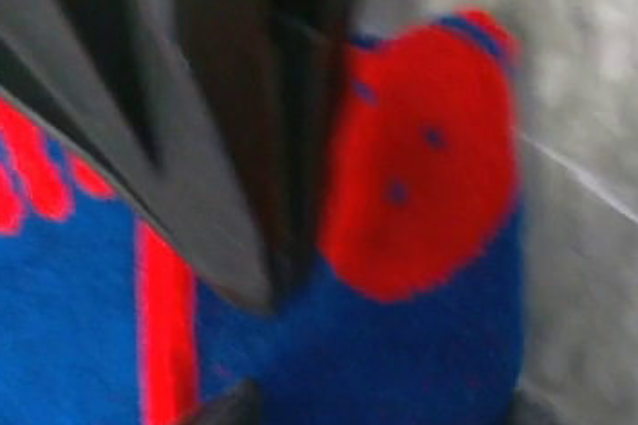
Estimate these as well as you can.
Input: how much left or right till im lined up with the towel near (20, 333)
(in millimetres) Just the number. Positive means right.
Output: -91
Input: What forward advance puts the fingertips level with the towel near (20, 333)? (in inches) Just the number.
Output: 1.0
